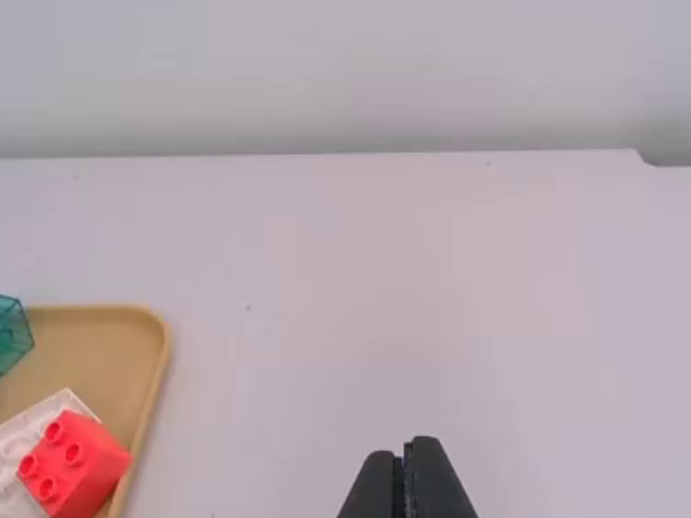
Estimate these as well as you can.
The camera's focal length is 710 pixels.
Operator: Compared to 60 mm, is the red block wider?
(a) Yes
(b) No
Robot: b
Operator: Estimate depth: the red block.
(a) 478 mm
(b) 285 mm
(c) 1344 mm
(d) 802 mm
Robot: b
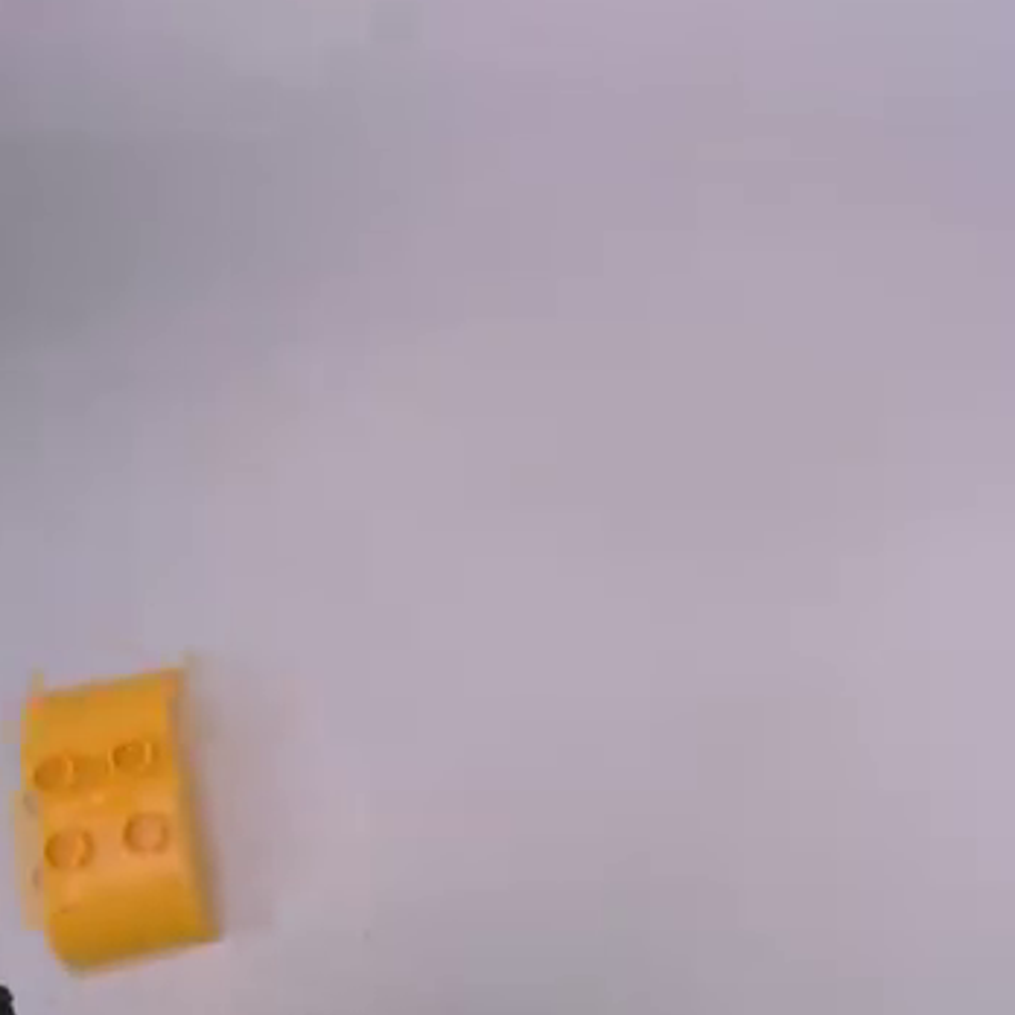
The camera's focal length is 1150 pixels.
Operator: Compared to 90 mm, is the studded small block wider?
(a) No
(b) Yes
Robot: a
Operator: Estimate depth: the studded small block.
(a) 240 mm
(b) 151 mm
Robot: a
